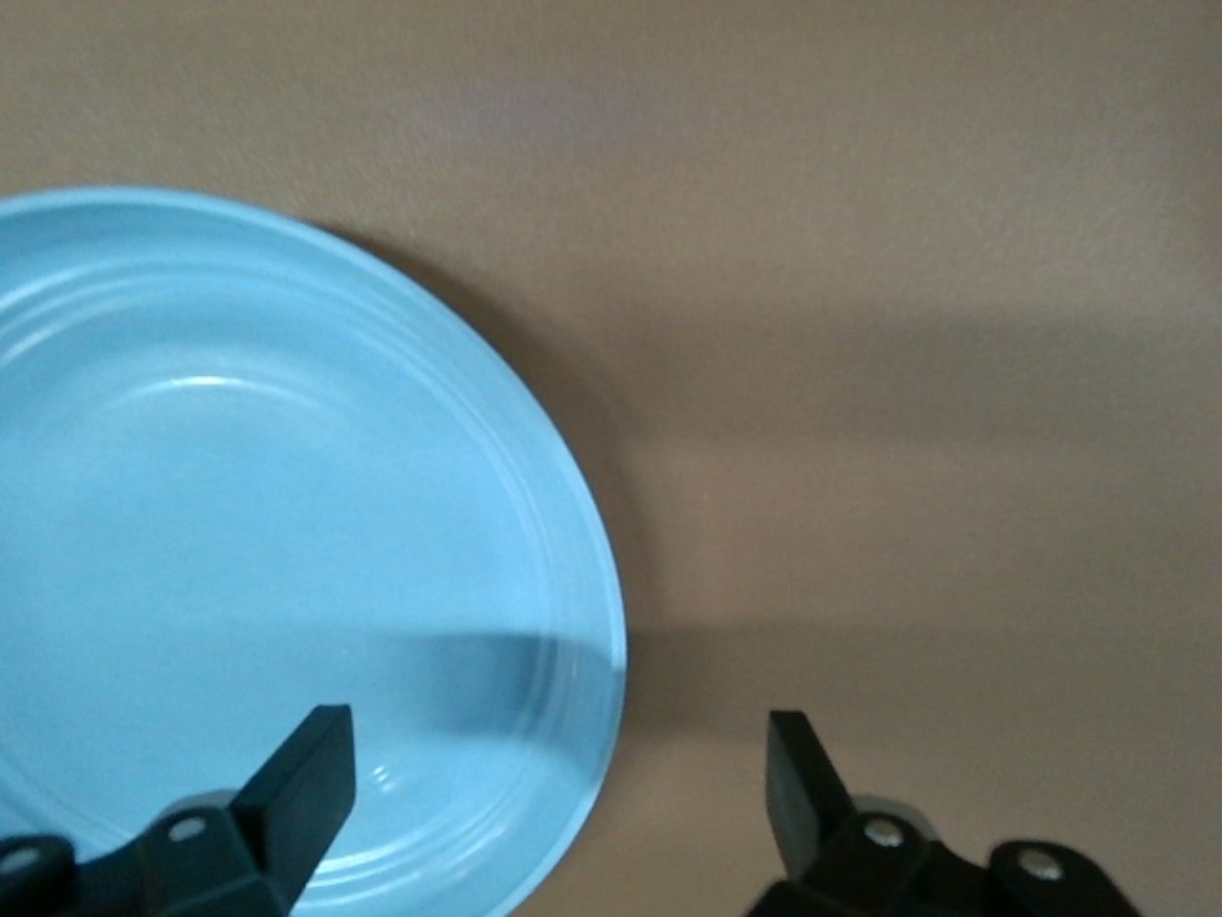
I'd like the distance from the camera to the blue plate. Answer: 174 millimeters
